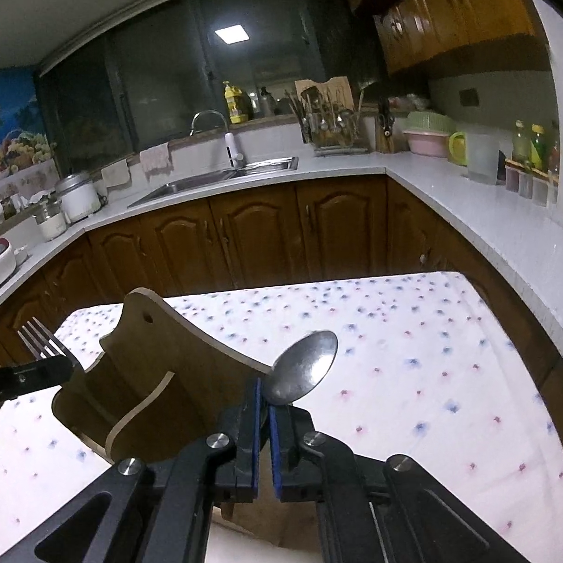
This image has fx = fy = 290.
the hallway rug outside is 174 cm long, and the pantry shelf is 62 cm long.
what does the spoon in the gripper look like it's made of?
shiny metal
Could you figure out which of the holder at (x=170, y=377) and the spoon at (x=304, y=368) is farther away? Answer in a sentence.
Between the spoon at (x=304, y=368) and the holder at (x=170, y=377), the one that lies farther from the camera is the holder.
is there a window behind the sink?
yes, there are dark windows behind the sink.
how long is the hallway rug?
174 cm
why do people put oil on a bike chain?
oil cuts down friction and helps keep the chain from rusting.
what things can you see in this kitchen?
there's a spoon, a fork, a wooden holder, a patterned tablecloth, a sink with a faucet, cabinets, bottles and a utensil rack.
